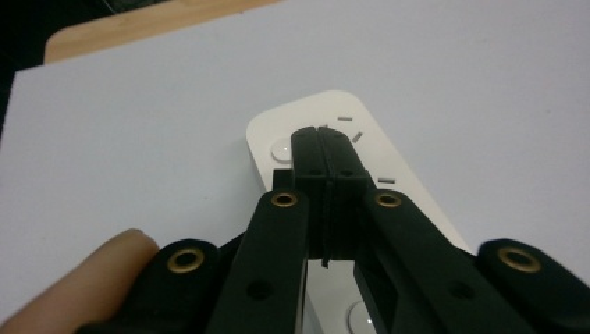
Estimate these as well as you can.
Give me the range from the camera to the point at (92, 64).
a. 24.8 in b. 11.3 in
b.
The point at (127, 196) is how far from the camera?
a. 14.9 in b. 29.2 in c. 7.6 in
c.
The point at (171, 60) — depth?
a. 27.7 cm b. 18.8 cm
a.
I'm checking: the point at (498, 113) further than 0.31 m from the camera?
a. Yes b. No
b.
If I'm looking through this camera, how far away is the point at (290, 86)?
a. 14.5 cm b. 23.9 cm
b.
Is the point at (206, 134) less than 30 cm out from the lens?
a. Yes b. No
a.
